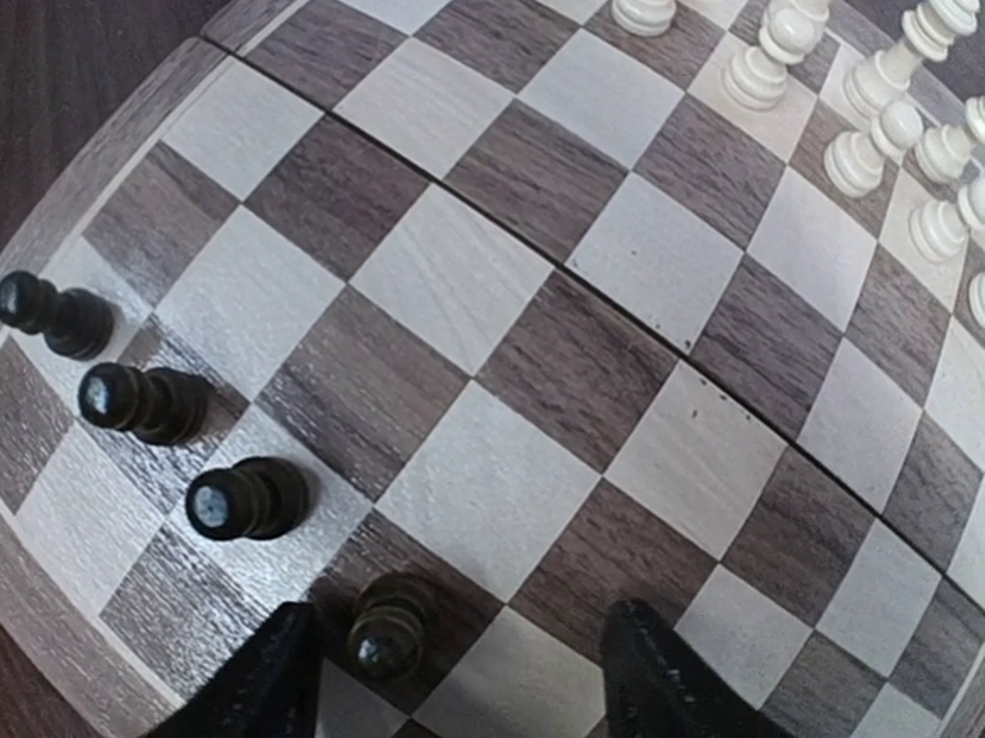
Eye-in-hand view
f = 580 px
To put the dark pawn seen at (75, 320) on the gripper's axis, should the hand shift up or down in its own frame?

You'd move up.

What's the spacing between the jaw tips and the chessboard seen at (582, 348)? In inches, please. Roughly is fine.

approx 2in

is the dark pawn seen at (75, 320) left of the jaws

Yes

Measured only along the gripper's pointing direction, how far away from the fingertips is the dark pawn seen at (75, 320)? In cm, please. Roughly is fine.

The dark pawn seen at (75, 320): 3cm.

